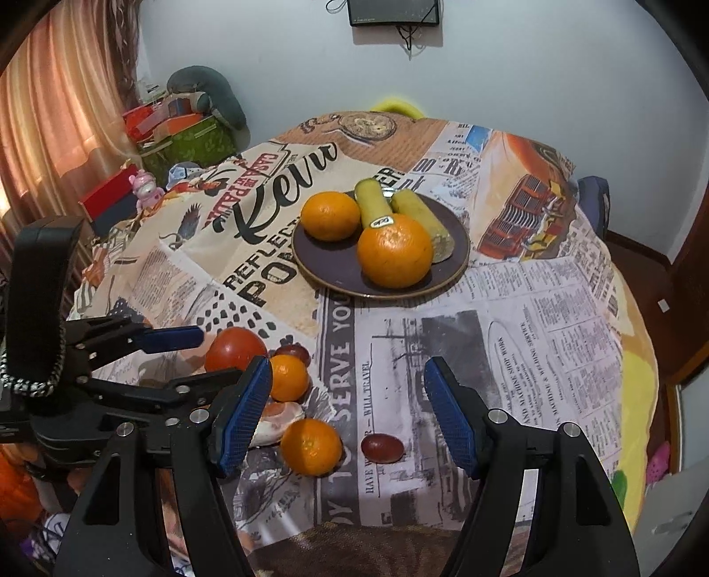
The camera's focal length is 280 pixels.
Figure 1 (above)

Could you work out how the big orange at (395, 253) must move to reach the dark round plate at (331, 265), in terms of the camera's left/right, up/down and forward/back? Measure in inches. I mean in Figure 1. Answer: left: 2.1; down: 0.1; forward: 2.4
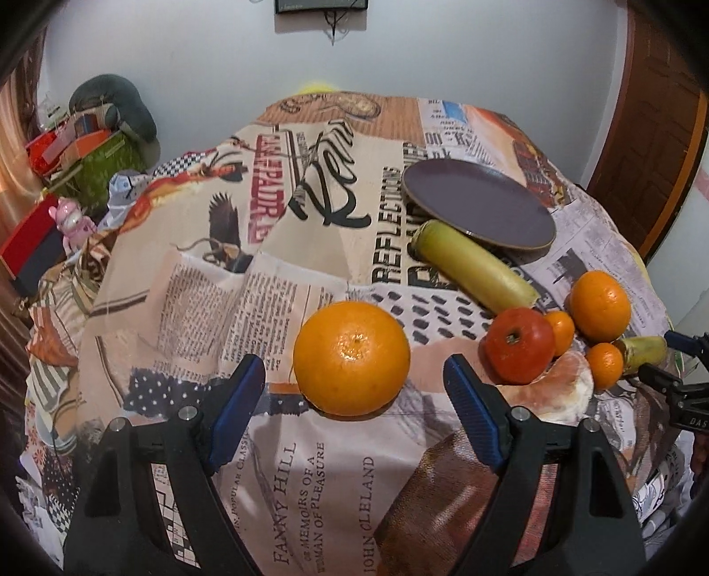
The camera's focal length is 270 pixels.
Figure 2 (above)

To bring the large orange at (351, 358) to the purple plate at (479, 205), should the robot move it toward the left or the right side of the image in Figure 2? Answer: right
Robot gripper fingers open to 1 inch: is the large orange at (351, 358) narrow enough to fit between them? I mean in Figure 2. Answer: No.
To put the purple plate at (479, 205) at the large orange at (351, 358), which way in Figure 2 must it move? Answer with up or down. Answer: down
